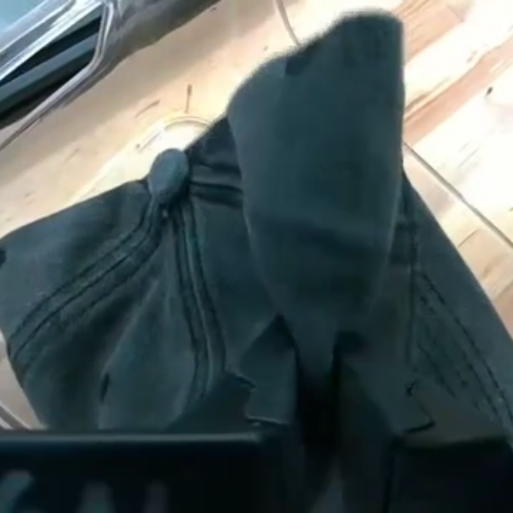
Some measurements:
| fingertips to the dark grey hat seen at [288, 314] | 2cm. |
